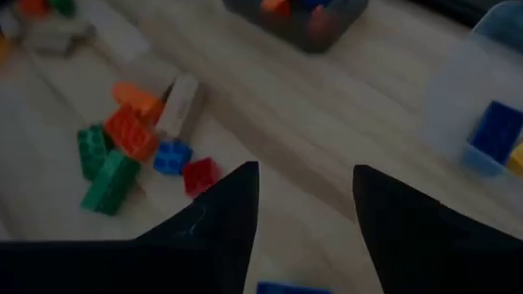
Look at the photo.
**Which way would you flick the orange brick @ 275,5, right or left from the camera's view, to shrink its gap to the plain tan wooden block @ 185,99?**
left

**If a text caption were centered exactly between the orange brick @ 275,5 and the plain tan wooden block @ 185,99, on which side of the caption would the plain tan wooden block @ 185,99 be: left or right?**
left

